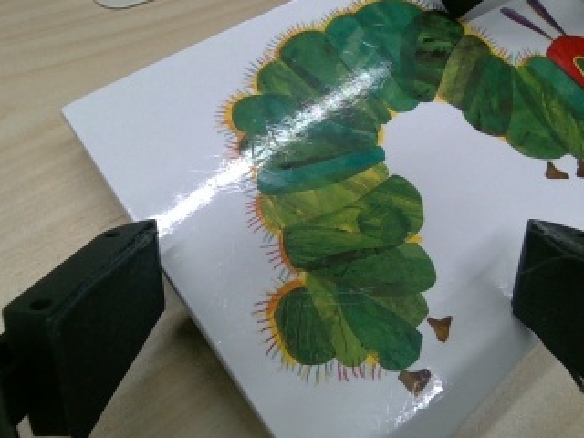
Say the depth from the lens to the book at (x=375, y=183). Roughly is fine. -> The book at (x=375, y=183) sits about 0.10 m away.
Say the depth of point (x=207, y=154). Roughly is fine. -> Point (x=207, y=154) sits about 0.10 m away.
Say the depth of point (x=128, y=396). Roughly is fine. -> Point (x=128, y=396) sits about 0.10 m away.
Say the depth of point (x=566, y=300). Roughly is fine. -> Point (x=566, y=300) sits about 0.08 m away.
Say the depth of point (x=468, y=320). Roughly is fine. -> Point (x=468, y=320) sits about 0.09 m away.
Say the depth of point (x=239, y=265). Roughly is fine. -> Point (x=239, y=265) sits about 0.09 m away.
